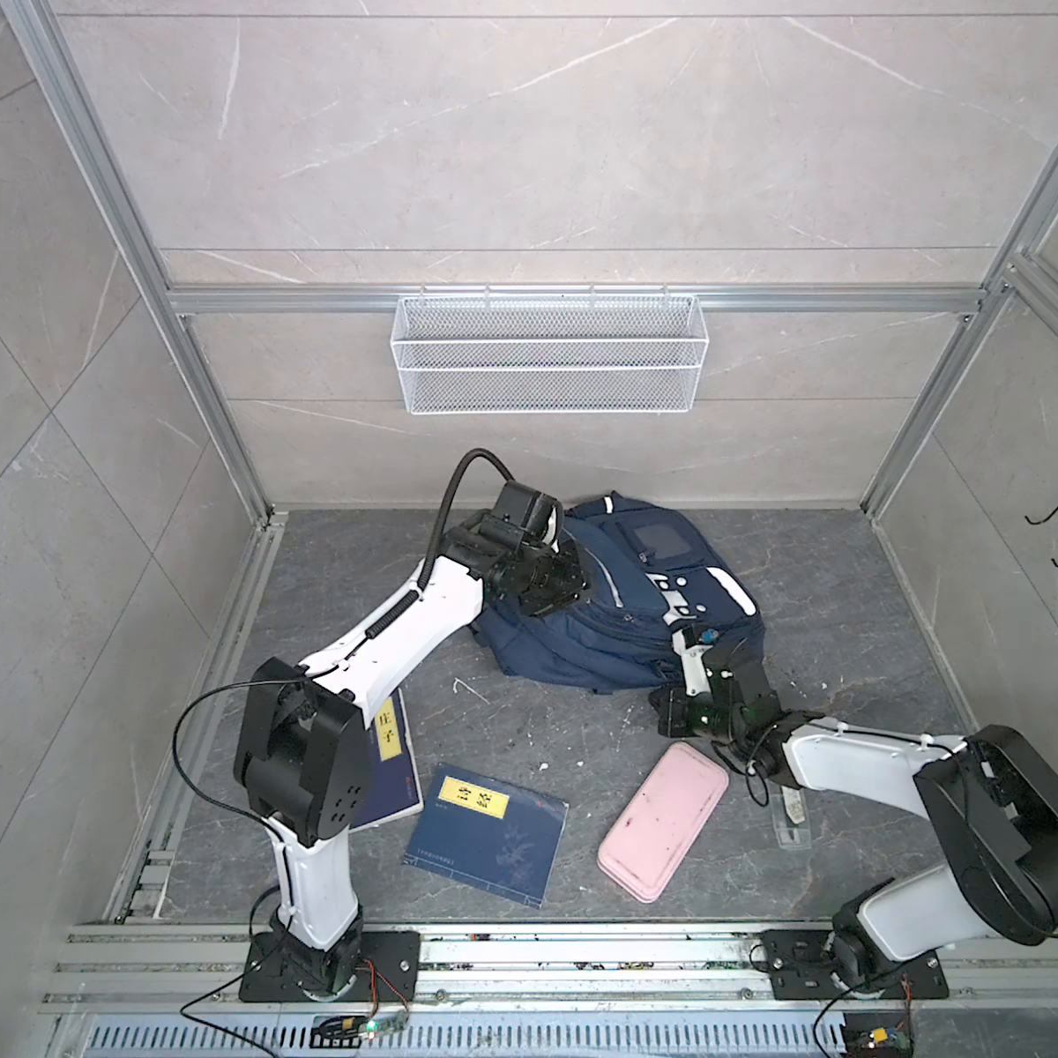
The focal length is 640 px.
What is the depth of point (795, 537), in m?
1.192
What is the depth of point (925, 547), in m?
1.141
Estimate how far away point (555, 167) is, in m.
0.815
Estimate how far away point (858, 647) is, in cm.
104.0
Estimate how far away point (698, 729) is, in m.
0.814
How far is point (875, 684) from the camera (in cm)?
99.6
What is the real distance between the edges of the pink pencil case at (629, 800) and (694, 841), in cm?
9.6
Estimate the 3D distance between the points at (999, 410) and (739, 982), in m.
0.870
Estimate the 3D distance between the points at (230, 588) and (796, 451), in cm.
106.8
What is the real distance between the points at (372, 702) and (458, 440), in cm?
72.0
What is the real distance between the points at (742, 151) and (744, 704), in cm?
67.9
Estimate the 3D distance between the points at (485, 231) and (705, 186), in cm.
29.4
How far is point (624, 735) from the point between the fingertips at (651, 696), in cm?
7.1
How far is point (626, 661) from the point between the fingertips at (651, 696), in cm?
8.6
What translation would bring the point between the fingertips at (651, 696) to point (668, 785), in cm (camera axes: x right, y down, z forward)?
1.0, 10.5, -6.9
